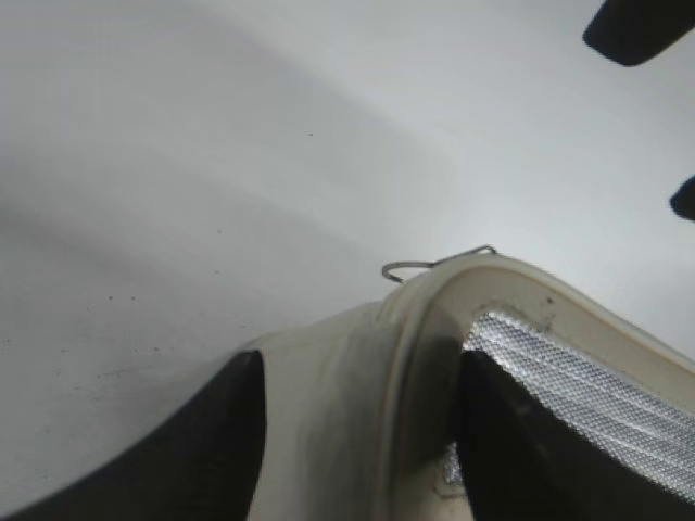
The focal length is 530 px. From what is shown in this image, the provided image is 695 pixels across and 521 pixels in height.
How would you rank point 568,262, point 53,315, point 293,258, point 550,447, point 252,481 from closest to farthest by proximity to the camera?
point 550,447 < point 252,481 < point 53,315 < point 293,258 < point 568,262

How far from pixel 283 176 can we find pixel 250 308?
74mm

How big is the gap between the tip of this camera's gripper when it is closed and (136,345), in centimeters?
15.9

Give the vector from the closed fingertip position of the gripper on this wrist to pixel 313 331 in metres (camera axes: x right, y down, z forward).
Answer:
(-0.020, 0.009, 0.149)

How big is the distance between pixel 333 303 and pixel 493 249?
109 millimetres

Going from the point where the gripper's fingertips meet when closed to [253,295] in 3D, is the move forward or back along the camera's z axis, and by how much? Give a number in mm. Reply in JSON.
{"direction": "forward", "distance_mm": 148}

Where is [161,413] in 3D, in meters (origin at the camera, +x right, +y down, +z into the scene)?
(-0.084, 0.076, 0.241)

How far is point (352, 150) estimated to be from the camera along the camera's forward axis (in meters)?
0.308

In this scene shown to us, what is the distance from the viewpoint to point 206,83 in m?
0.286

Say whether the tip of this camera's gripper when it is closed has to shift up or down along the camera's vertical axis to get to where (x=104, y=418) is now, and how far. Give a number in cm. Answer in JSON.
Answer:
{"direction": "down", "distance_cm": 4.1}

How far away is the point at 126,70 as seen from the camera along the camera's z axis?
27.3 cm

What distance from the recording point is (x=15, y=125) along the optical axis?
9.79 inches

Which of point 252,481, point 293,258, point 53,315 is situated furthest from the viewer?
point 293,258

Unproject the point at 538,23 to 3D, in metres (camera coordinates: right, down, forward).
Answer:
(0.136, -0.157, 0.386)

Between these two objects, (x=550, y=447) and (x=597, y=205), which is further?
(x=597, y=205)

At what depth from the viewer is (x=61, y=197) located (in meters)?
0.248

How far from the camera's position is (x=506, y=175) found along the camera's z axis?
0.344 m

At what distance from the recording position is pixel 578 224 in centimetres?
35.5

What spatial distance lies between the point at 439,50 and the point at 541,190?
4.44 inches

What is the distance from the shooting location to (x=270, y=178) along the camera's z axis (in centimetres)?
28.6

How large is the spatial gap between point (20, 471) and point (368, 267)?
18.1 centimetres

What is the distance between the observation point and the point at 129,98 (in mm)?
270

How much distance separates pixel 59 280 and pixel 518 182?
267mm

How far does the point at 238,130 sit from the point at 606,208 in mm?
251

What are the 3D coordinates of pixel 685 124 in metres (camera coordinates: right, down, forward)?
(0.262, -0.092, 0.418)

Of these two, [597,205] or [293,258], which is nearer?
[293,258]

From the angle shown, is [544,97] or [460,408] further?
[544,97]
